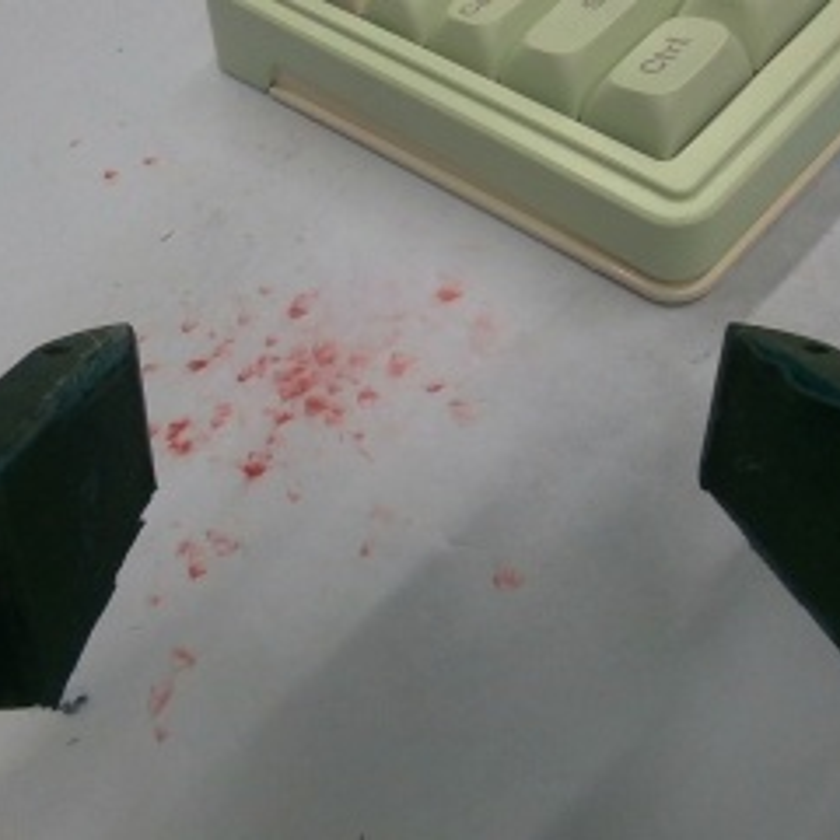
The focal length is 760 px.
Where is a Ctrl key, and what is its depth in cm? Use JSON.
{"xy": [680, 78], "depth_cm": 11.8}
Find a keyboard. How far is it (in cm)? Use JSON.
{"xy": [631, 120], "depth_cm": 12.2}
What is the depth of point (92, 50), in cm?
23.9
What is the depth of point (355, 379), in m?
0.146
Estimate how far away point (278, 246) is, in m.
0.170
